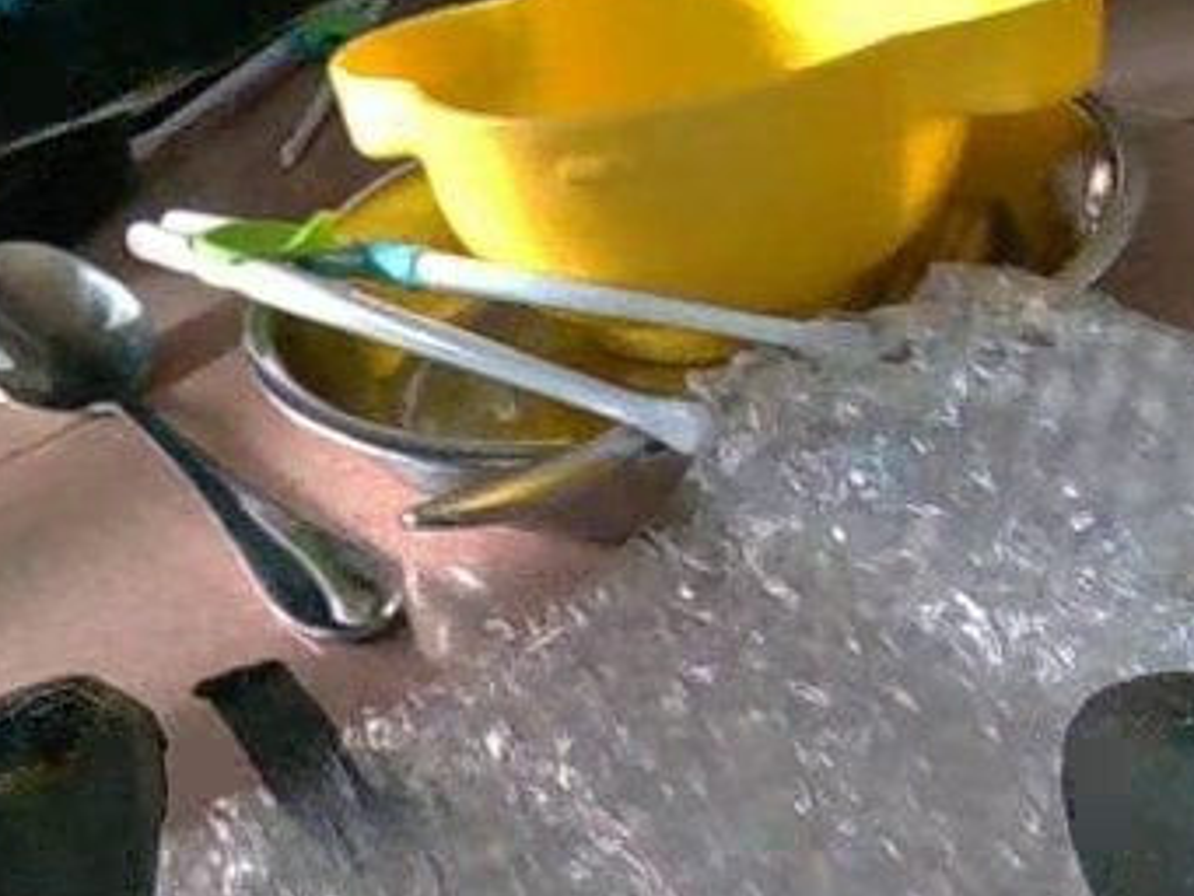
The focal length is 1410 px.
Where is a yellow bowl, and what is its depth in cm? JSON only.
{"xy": [716, 120], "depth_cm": 22.0}
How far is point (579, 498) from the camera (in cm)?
21.3
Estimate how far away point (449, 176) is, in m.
0.24
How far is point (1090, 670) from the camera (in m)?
0.14
